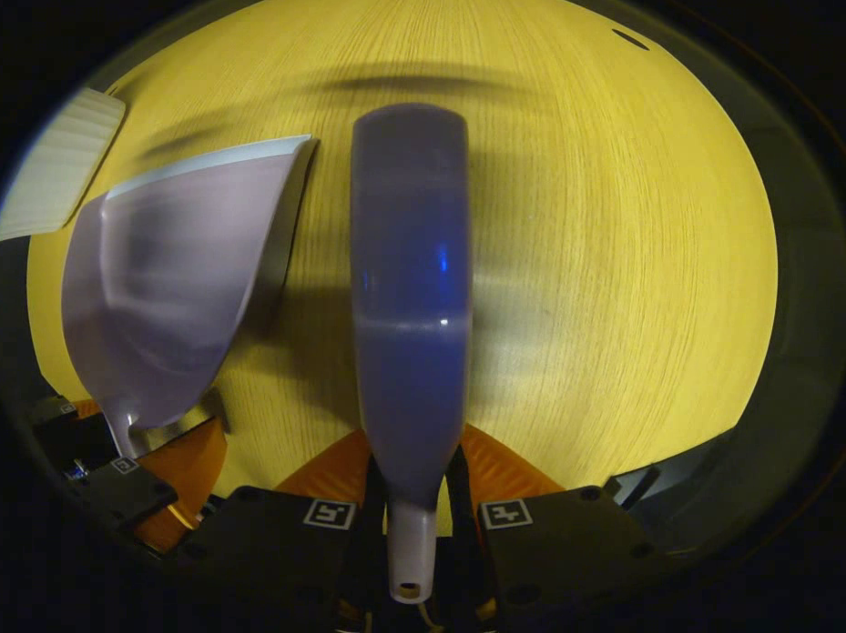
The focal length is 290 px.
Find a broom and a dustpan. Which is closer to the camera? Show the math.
Broom: pixel (411, 278), depth: about 7.9 cm
Dustpan: pixel (174, 278), depth: about 13.3 cm
Depths: 7.9 < 13.3
Closer to the camera: broom
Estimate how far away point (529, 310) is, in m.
0.134
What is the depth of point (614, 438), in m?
0.152
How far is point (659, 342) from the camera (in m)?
0.136
